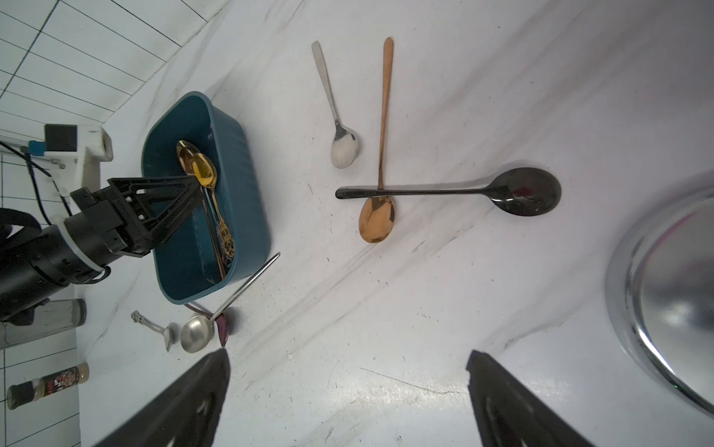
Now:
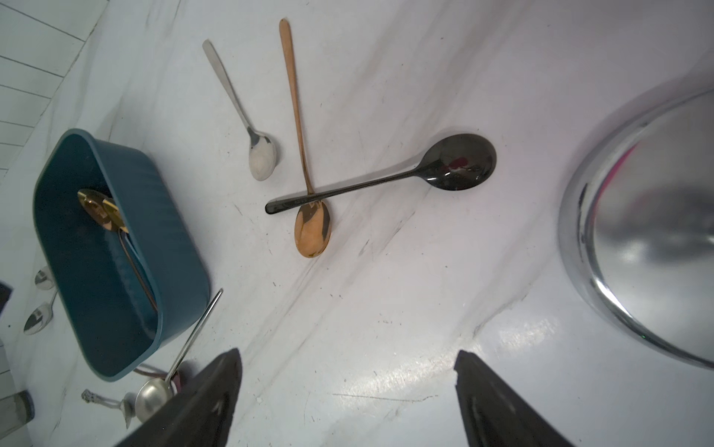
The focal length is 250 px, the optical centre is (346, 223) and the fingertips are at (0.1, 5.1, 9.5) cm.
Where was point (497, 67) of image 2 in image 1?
[578, 117]
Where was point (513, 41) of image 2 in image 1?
[599, 96]
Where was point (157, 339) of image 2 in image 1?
[228, 278]
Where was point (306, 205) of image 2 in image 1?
[375, 198]
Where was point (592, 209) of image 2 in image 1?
[644, 262]
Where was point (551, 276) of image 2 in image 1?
[591, 311]
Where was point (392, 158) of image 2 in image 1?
[462, 175]
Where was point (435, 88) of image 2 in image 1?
[516, 123]
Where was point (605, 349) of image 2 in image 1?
[633, 390]
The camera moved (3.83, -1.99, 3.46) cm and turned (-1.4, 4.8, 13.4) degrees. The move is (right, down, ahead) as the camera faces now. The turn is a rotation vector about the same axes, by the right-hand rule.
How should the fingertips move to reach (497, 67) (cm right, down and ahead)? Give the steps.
In image 1: (578, 117)
Lens distortion: small, but non-square pixels can throw off triangulation
Estimated depth ~ 18.0 cm
Right of the camera ~ 10.9 cm
Down from the camera ~ -10.5 cm
Offset = (right, down, depth) - fingertips = (10.9, -10.5, 18.0) - (0.1, 5.1, 9.5) = (10.8, -15.6, 8.5) cm
Between the fingers? no
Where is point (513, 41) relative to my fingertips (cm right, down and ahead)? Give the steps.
In image 1: (599, 96)
Lens distortion: small, but non-square pixels can throw off triangulation
Estimated depth ~ 17.6 cm
Right of the camera ~ 11.8 cm
Down from the camera ~ -12.0 cm
Offset = (right, down, depth) - fingertips = (11.8, -12.0, 17.6) - (0.1, 5.1, 9.5) = (11.7, -17.1, 8.1) cm
Between the fingers? no
